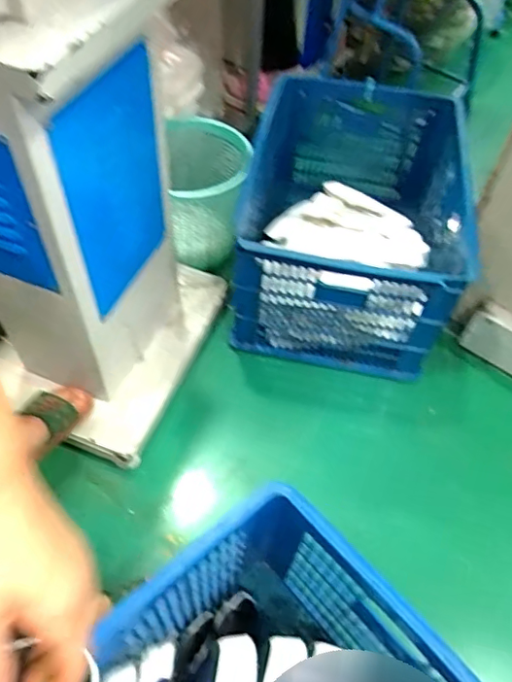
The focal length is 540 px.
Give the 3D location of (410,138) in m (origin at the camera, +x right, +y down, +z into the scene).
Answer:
(0.387, -0.508, 1.360)

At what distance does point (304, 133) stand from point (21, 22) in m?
1.02

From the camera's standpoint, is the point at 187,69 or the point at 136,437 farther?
the point at 187,69

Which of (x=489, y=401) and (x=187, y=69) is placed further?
(x=187, y=69)

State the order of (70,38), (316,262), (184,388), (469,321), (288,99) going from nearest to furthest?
(70,38), (316,262), (184,388), (469,321), (288,99)

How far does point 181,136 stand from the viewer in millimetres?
1214

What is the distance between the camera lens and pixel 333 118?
137.7 centimetres

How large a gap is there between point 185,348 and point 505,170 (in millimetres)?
678

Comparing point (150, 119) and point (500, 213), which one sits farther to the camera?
point (500, 213)

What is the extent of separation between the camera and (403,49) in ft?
5.51

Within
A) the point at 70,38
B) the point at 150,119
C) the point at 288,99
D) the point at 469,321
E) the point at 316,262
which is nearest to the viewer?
the point at 70,38

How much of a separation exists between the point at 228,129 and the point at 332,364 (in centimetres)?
54.5

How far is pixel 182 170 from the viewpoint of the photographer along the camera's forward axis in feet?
4.21

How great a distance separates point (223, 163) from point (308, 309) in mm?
435

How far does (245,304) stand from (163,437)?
290mm

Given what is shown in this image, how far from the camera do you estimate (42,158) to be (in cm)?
58.2

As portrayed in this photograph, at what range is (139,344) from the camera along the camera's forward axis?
106.3 cm

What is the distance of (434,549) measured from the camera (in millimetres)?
948

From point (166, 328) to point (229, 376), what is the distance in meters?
0.16

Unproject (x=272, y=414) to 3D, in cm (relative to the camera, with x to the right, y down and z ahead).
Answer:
(3.1, 14.0, 103.6)

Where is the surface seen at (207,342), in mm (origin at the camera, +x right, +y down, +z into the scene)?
(-99, 3, 1088)

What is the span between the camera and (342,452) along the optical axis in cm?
102.4

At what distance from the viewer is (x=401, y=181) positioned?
4.557 ft
